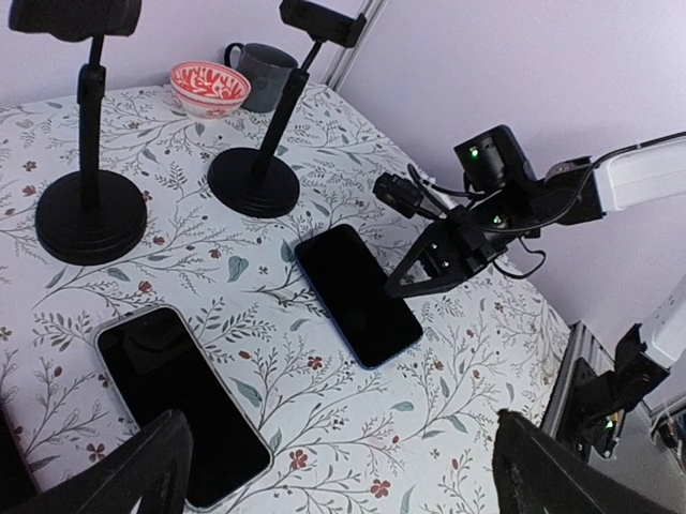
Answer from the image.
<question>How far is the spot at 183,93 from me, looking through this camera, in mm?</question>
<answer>394 millimetres</answer>
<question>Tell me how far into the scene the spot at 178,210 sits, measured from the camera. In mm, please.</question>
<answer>346 millimetres</answer>
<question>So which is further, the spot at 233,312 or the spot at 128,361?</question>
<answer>the spot at 233,312</answer>
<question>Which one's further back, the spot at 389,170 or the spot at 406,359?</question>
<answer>the spot at 389,170</answer>
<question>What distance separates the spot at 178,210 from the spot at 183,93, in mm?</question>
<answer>163 millimetres</answer>
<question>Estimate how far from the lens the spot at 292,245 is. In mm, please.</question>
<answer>387 millimetres</answer>
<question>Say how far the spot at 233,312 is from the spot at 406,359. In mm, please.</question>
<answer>178 millimetres</answer>
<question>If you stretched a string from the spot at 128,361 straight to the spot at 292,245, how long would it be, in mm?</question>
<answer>210 millimetres</answer>
